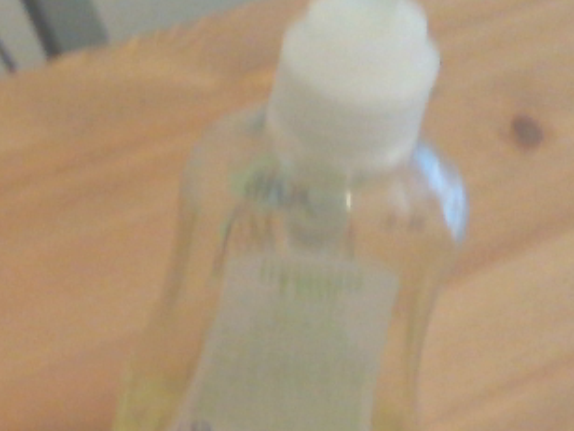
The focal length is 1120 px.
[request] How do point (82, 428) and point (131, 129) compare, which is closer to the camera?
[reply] point (82, 428)
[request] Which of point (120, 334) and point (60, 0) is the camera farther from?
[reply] point (60, 0)
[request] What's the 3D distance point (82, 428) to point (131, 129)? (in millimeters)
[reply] 127 mm
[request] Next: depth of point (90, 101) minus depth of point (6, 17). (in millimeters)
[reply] -396 mm
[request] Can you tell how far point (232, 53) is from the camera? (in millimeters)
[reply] 429 mm
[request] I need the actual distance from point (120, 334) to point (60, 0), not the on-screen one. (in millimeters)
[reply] 230 mm
